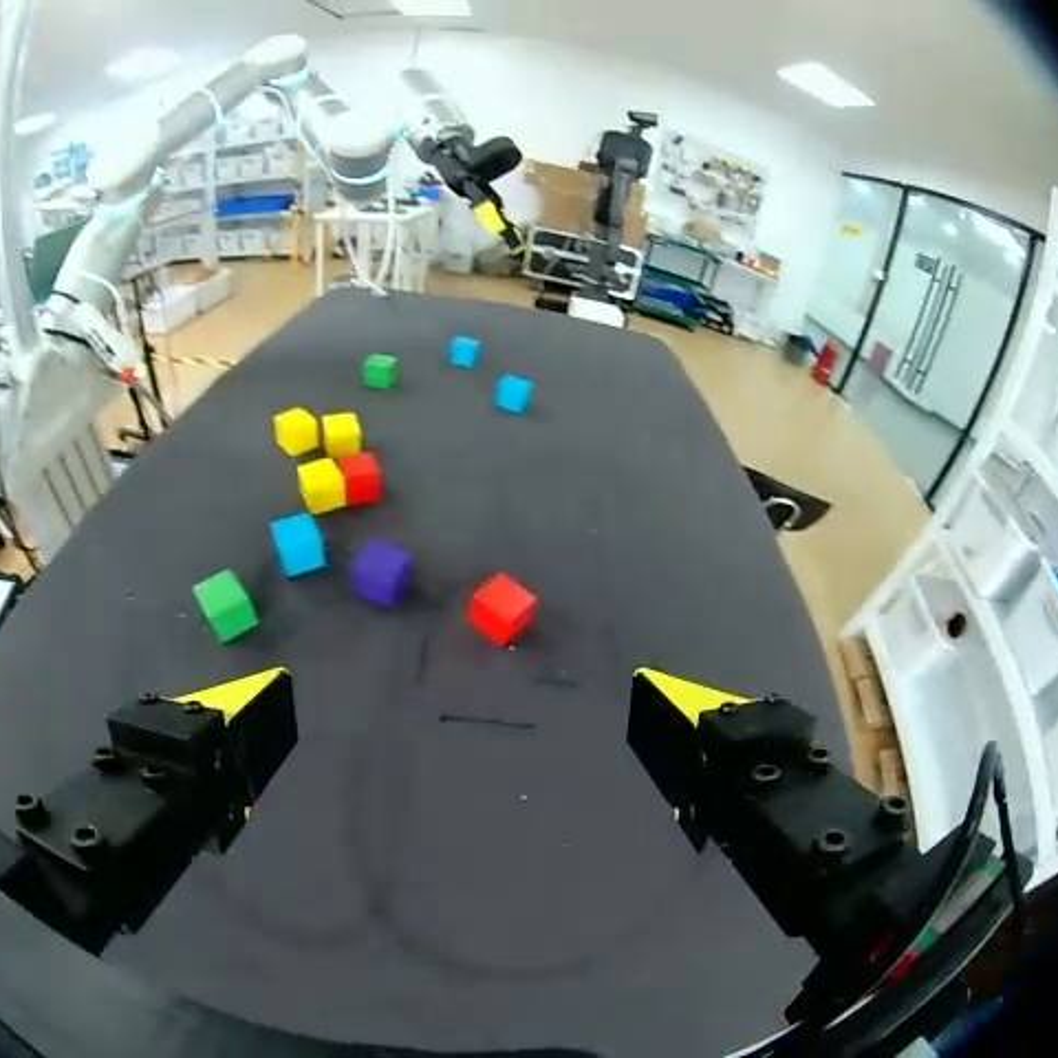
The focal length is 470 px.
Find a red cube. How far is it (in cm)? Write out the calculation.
Position in the image: (503, 607)
Endpoints: (481, 636), (519, 585)
Span in the image = sqrt((519 - 481)^2 + (636 - 585)^2) = 64 px
Actual span ≈ 4.2 cm
Distance = focal length * actual span / span in the image = 470 * 4.2 / 64 = 30.8 cm
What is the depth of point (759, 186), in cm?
304.3
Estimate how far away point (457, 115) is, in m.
0.48
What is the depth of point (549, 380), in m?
0.60
